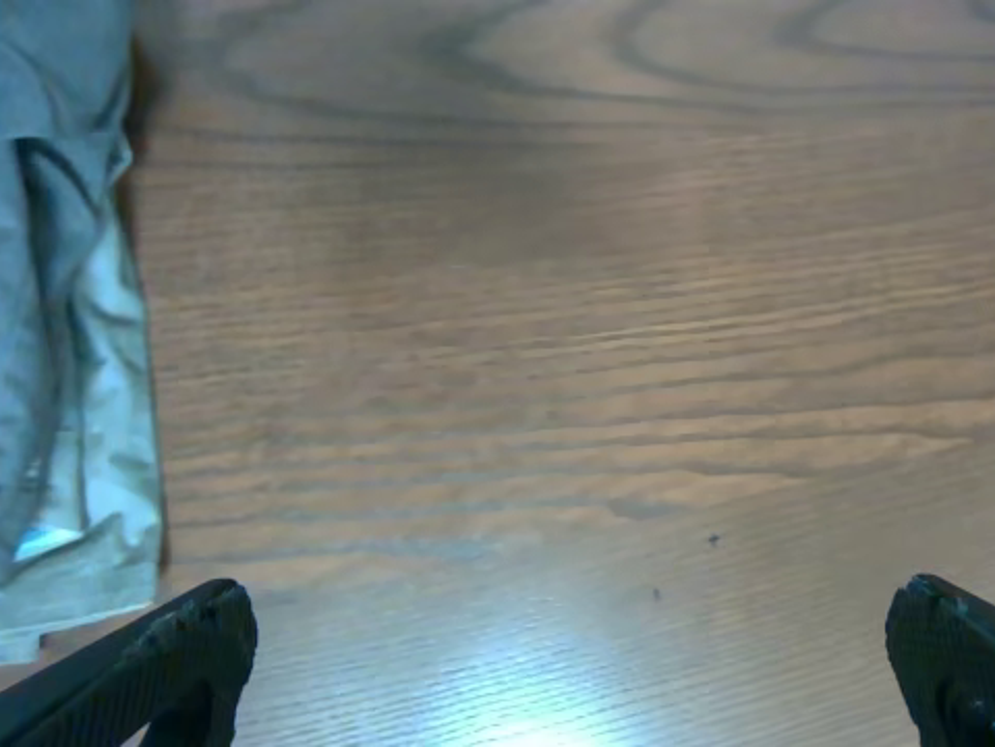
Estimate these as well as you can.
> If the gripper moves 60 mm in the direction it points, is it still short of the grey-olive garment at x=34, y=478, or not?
Yes
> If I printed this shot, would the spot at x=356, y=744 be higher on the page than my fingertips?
No
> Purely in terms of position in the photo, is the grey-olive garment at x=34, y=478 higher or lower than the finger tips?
Higher
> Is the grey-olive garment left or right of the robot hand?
Left
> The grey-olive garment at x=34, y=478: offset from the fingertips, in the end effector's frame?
191 mm to the left / 64 mm down / 124 mm forward
